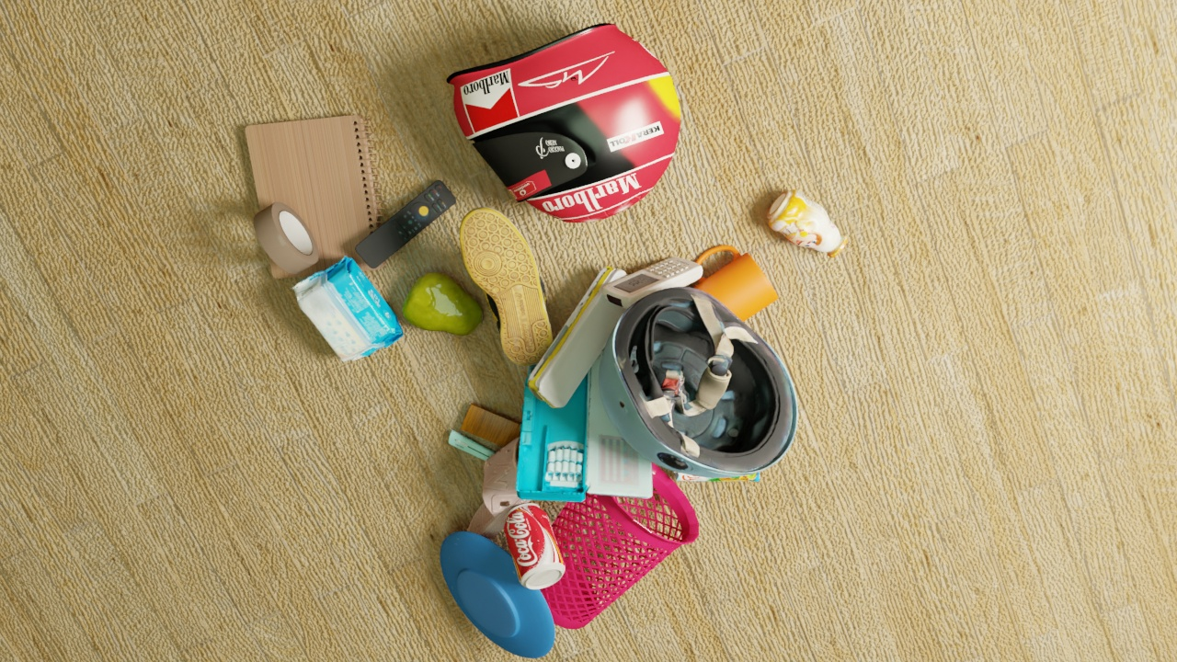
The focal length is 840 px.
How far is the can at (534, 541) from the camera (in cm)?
115.8
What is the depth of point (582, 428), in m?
1.133
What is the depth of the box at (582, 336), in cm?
114.5
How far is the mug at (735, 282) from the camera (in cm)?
116.7
